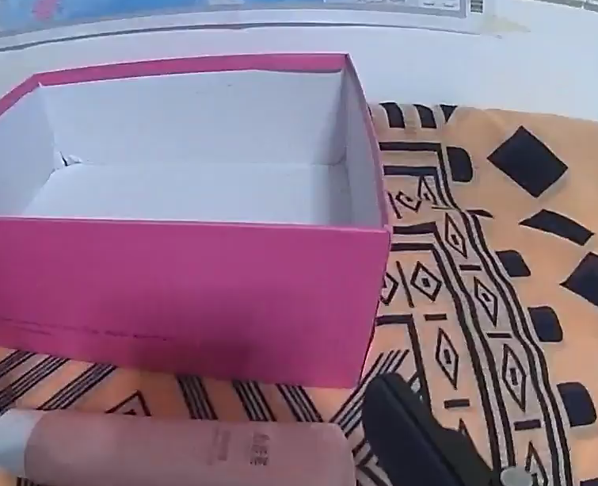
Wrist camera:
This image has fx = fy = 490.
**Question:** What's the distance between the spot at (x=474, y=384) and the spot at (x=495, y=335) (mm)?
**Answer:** About 44 mm.

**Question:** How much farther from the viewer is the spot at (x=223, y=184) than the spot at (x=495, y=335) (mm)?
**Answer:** About 123 mm.

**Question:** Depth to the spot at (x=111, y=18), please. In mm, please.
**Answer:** About 405 mm.

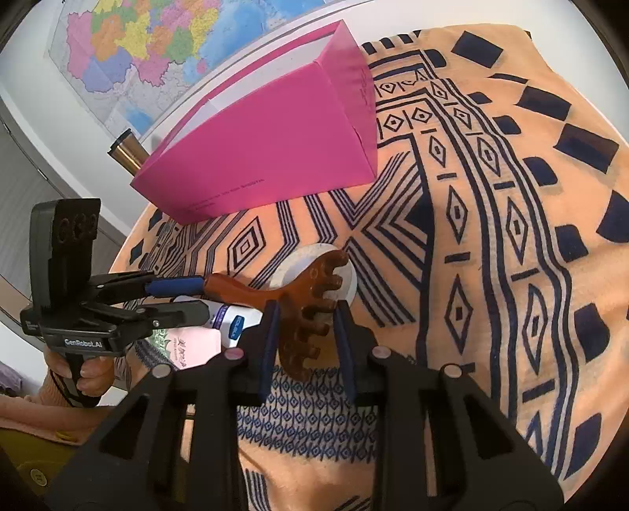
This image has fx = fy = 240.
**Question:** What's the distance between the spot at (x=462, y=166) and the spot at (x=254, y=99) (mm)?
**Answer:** About 152 mm.

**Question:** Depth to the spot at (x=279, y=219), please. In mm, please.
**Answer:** About 211 mm.

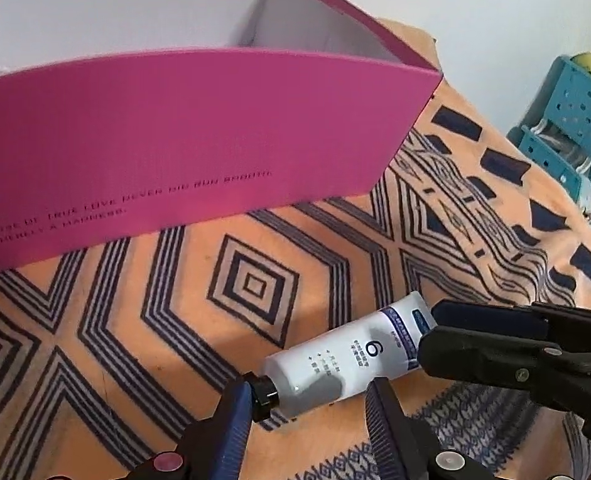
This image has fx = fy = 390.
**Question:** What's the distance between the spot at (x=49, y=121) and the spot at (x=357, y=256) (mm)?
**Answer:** About 173 mm.

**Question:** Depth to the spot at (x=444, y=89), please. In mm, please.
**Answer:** About 460 mm.

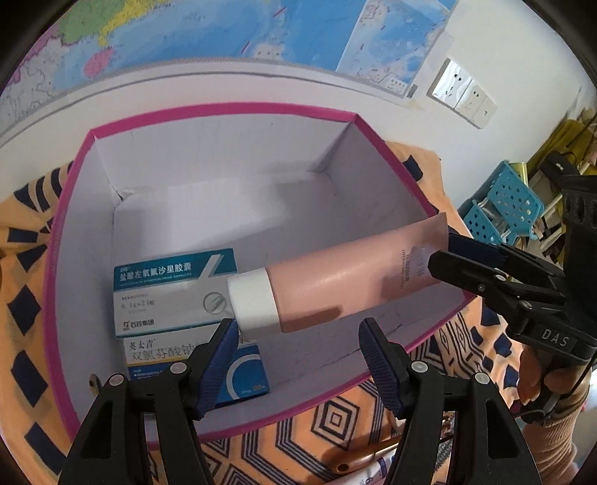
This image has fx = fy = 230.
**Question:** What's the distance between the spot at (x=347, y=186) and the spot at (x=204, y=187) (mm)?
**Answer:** About 169 mm.

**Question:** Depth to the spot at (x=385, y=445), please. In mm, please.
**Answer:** About 147 mm.

